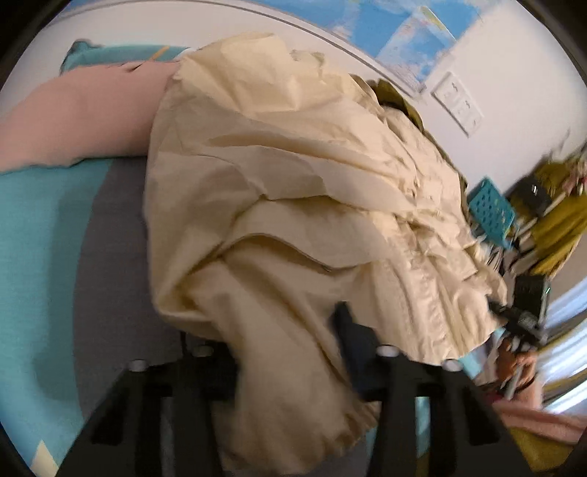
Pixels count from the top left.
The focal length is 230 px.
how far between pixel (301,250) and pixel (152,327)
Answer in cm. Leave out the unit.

8.5

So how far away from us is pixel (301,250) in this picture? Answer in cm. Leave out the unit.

10.9

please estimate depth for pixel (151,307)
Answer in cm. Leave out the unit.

9.6

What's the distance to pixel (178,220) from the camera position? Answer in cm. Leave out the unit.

9.3

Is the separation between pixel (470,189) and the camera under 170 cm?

Yes.

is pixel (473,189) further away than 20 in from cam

Yes.

